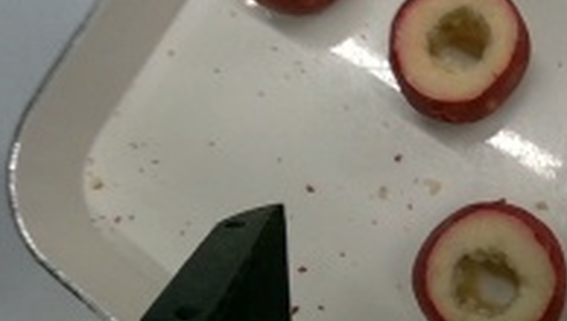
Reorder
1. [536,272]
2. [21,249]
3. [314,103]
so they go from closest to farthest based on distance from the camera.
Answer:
[536,272] → [314,103] → [21,249]

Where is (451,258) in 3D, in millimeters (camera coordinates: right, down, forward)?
(33, 19, 119)

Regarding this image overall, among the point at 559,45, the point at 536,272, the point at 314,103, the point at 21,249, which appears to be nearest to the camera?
the point at 536,272

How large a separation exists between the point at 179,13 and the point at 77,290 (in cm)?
7.6

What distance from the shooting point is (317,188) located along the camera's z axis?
0.15 metres

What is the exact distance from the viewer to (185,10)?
17.9cm

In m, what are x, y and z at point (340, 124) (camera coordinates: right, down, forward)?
(0.014, -0.009, 0.155)

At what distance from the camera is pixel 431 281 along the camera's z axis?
4.71 inches

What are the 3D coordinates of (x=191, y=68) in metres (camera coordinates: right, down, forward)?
(-0.023, -0.024, 0.175)

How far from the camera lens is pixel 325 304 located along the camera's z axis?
14.8 centimetres

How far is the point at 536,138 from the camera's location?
13.6 centimetres

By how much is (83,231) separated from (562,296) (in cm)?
12.0

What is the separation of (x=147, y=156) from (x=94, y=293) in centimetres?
3.8

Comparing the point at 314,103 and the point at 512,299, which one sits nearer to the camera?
the point at 512,299

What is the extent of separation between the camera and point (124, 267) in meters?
0.17

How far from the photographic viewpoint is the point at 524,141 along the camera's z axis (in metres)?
0.14

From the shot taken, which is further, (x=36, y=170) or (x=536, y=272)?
(x=36, y=170)

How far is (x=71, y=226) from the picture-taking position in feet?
0.57

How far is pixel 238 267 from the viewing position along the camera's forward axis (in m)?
0.08

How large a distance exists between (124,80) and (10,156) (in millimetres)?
33

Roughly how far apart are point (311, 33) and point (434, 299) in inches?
3.01

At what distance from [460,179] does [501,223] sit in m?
0.03

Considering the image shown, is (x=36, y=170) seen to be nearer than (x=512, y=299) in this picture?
No
